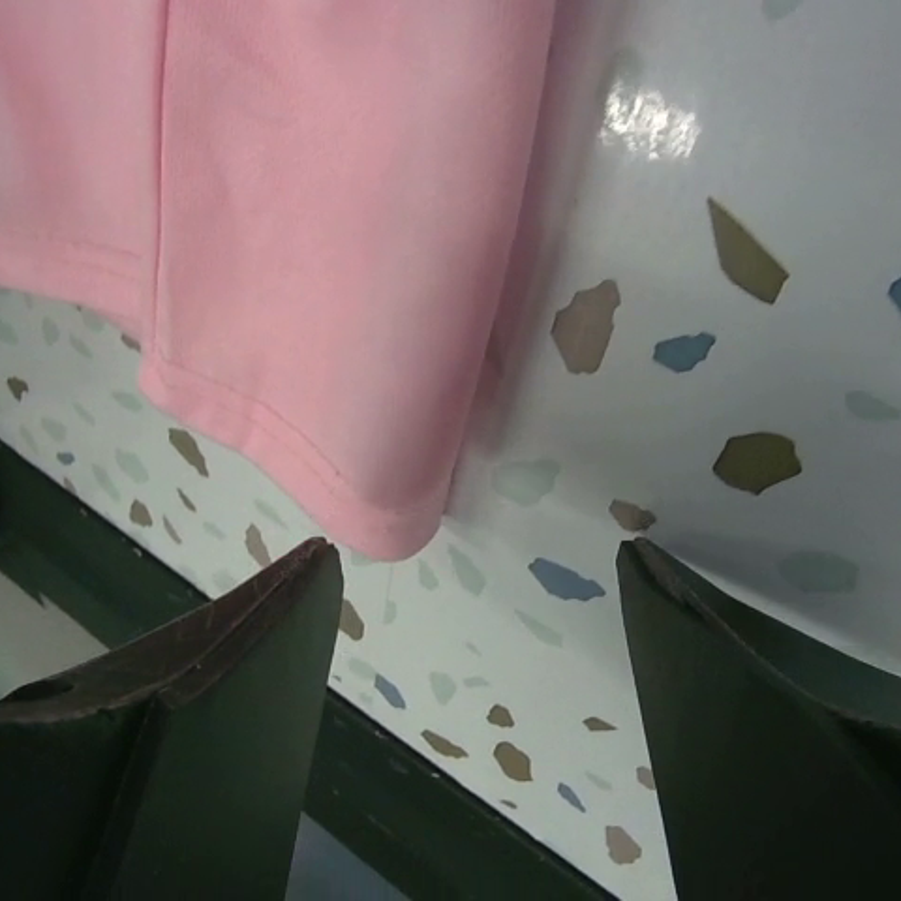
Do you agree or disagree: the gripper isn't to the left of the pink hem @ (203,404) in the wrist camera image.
agree
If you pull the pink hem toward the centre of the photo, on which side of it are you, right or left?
right
